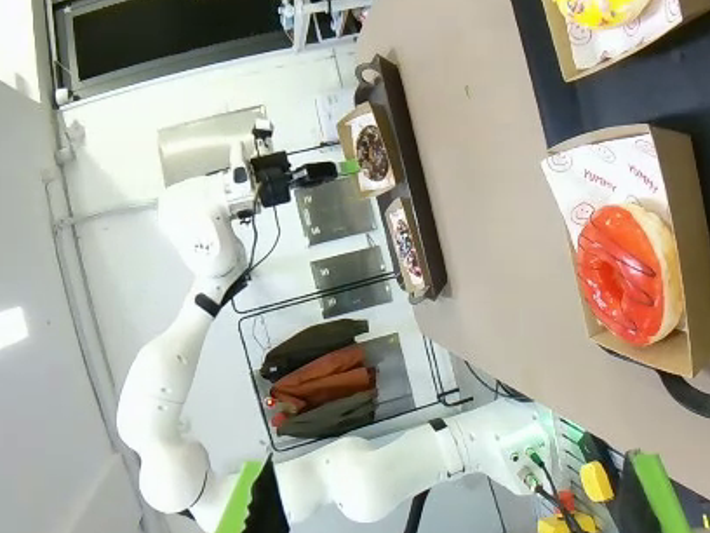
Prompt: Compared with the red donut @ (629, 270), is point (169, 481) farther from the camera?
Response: Yes

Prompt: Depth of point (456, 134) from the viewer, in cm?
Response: 73.3 cm

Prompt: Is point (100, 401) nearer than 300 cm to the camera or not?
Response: No

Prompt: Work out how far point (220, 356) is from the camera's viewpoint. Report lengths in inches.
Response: 177.1 in

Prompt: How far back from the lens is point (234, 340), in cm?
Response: 450.8 cm

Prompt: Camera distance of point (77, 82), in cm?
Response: 434.4 cm

